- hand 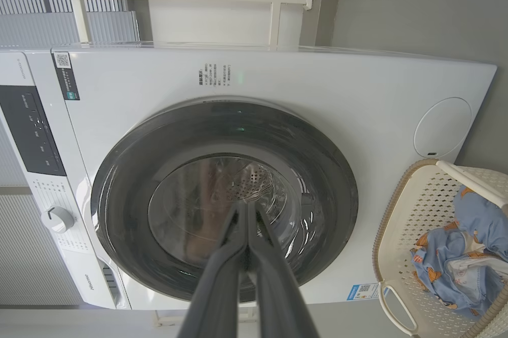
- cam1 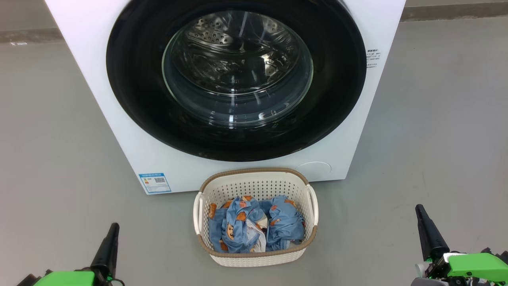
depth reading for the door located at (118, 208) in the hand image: 40.9 cm
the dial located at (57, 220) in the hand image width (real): 5.3 cm
